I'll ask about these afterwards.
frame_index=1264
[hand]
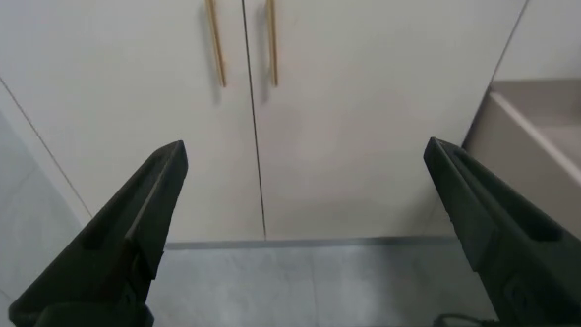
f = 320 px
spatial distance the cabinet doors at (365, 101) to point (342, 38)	109 mm
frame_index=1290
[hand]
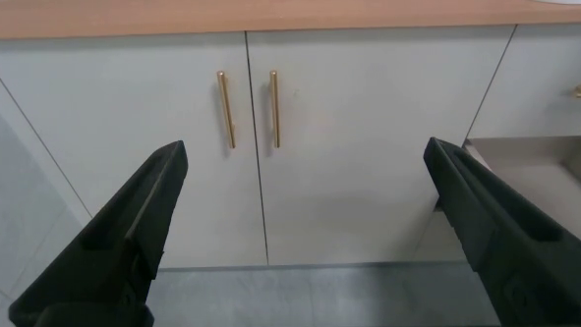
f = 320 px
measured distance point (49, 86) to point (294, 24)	356 mm
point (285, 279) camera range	909 mm
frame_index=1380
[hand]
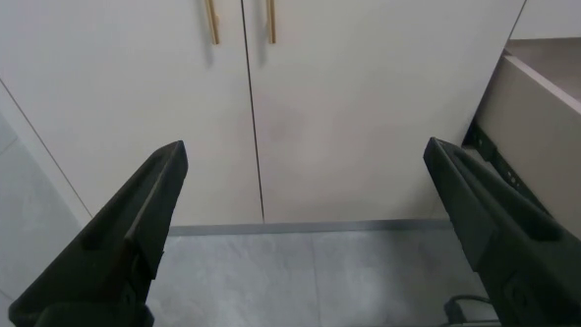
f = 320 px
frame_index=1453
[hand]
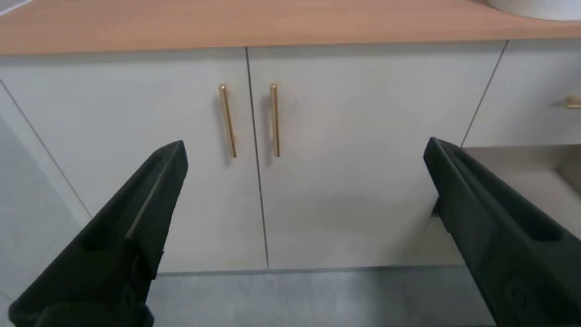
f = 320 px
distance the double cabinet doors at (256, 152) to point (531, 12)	437 mm
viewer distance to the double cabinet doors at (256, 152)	550 mm
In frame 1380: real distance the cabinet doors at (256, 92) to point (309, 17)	131 mm
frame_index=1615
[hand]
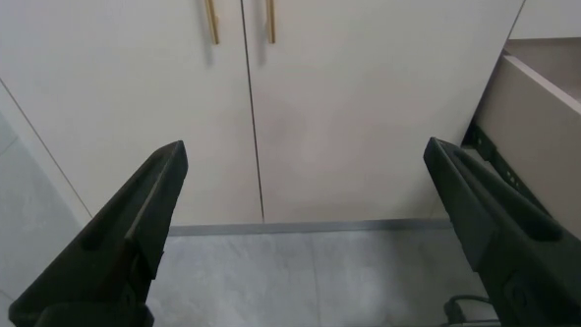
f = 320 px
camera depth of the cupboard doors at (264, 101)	492 mm
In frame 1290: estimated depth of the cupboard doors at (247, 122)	503 mm
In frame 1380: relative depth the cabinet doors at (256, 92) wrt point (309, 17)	72 mm
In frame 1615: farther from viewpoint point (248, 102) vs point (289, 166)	Point (289, 166)
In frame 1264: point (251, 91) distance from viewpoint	475 mm
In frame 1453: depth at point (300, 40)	411 mm
